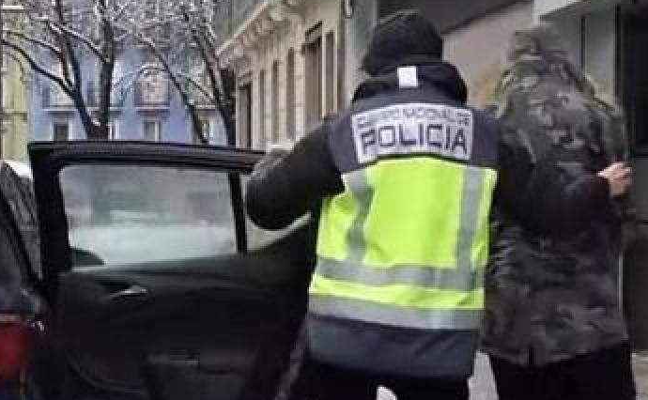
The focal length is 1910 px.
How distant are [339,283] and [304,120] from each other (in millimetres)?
24536

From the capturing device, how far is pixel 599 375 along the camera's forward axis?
18.7 feet

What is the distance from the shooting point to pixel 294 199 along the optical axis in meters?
4.97

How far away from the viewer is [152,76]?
56752 mm

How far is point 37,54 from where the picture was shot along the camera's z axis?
57.4m

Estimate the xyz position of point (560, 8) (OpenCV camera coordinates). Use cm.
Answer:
(174, -140, 1404)

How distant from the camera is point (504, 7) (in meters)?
16.1

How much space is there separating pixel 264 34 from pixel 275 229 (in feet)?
93.9

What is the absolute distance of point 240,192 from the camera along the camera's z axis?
20.5 feet

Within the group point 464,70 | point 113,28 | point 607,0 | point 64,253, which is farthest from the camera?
point 113,28

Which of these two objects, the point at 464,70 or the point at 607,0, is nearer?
the point at 607,0

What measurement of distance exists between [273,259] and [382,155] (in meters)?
1.28

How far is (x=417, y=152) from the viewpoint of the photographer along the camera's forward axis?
4878mm

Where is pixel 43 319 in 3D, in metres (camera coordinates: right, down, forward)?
(-0.69, 0.30, 4.73)

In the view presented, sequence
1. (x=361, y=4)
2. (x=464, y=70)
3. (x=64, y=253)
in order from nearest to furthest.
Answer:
(x=64, y=253) → (x=464, y=70) → (x=361, y=4)

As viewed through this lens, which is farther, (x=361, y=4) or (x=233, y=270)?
(x=361, y=4)

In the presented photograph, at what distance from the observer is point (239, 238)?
20.5ft

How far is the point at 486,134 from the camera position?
501 centimetres

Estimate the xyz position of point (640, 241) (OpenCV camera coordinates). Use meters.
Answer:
(2.18, 0.29, 13.19)

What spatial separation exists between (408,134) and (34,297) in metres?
1.03

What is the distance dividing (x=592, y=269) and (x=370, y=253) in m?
1.03

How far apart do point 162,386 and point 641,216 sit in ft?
25.2

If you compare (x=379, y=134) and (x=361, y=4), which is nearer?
(x=379, y=134)
